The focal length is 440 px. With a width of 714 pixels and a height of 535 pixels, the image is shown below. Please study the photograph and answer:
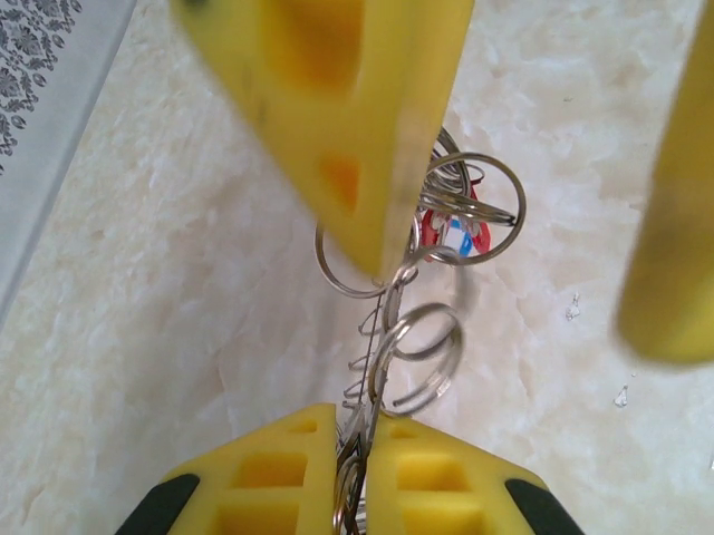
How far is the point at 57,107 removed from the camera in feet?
1.672

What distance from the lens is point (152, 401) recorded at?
323mm

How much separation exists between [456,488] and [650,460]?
0.661 ft

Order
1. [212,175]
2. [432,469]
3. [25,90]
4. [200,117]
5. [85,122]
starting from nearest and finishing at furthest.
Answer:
[432,469], [212,175], [200,117], [25,90], [85,122]

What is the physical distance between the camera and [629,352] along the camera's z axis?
0.761ft

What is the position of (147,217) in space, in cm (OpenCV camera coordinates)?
(-18.6, -4.9, 40.2)

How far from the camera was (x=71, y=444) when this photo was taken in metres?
0.332

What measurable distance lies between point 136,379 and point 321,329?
15.6 centimetres

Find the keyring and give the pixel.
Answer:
(393,318)

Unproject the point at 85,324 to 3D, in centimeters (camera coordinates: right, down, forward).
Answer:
(-22.9, 4.6, 37.6)

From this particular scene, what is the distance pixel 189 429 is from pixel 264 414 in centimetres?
6.0

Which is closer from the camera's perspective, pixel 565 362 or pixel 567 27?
pixel 565 362

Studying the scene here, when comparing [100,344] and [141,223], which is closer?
[100,344]

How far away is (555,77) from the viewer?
1.027 feet

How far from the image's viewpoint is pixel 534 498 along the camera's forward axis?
0.194ft

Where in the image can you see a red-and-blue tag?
(457, 234)

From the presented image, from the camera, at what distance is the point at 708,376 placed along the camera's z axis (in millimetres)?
216

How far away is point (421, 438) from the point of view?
0.076 m

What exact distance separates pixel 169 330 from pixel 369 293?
17.3 cm
